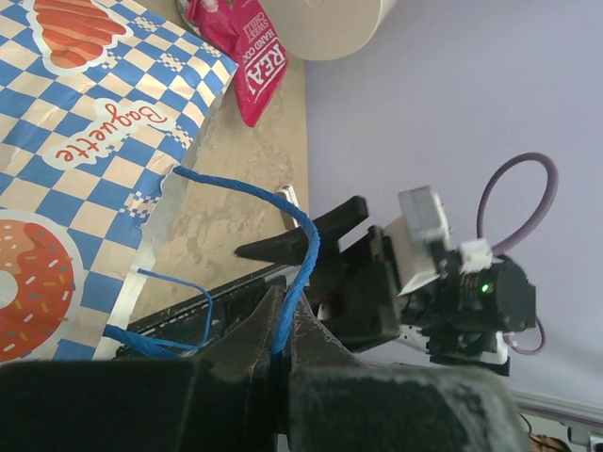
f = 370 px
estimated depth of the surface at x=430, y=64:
79.9 centimeters.
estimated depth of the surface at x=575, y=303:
72.3 centimeters.
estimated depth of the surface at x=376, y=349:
95.7 centimeters.
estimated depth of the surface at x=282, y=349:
8.2 centimeters.
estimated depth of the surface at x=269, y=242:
32.7 centimeters.
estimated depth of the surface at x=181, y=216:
56.2 centimeters.
